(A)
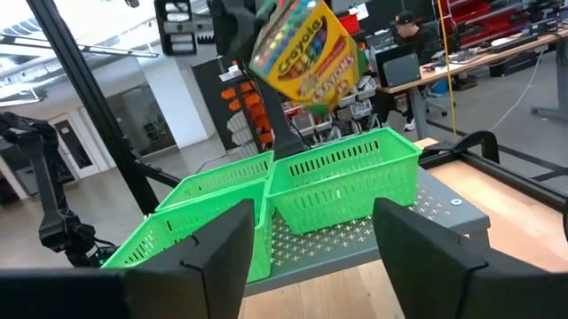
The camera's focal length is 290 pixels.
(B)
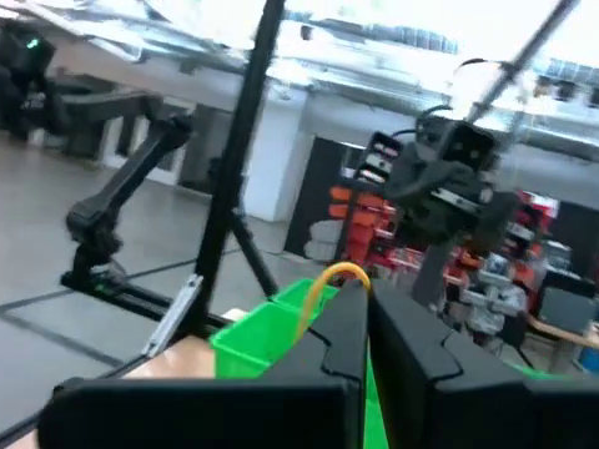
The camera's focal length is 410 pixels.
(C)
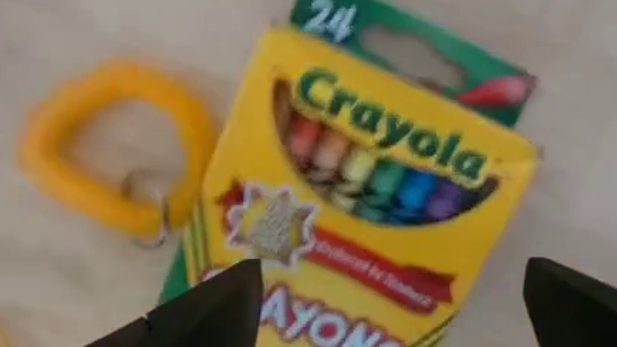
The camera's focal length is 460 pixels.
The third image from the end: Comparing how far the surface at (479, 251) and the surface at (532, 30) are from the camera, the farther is the surface at (532, 30).
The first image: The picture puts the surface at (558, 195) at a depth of 43.4 centimetres.
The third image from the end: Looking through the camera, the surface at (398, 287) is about 8.6 centimetres away.
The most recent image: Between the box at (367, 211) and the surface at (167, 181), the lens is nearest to the box at (367, 211).
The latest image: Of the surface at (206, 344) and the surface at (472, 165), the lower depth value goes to the surface at (206, 344).
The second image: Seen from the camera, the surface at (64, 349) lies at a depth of 201.4 centimetres.
